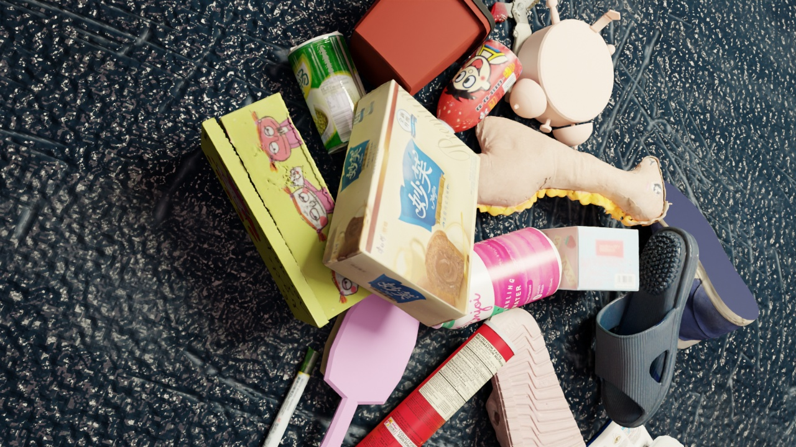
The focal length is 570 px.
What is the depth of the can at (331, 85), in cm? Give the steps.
Edge pixels: (304, 41), (346, 146)
Physical span: about 12.6 cm
Apparent span = sqrt((346 - 304)^2 + (146 - 41)^2) = 113 px
Depth = focal length * physical span / apparent span = 570 * 12.6 / 113 = 63.6 cm
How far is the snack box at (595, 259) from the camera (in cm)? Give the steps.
Edge pixels: (541, 231), (638, 233)
Physical span: about 12.3 cm
Apparent span = sqrt((638 - 541)^2 + (233 - 231)^2) = 97 px
Depth = focal length * physical span / apparent span = 570 * 12.3 / 97 = 72.3 cm
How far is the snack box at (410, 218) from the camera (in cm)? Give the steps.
Edge pixels: (390, 81), (432, 325)
Physical span: about 25.5 cm
Apparent span = sqrt((432 - 390)^2 + (325 - 81)^2) = 248 px
Depth = focal length * physical span / apparent span = 570 * 25.5 / 248 = 58.6 cm
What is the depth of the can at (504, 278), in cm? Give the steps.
Edge pixels: (433, 327), (560, 281)
Physical span: about 16.1 cm
Apparent span = sqrt((560 - 433)^2 + (327 - 281)^2) = 135 px
Depth = focal length * physical span / apparent span = 570 * 16.1 / 135 = 68.0 cm
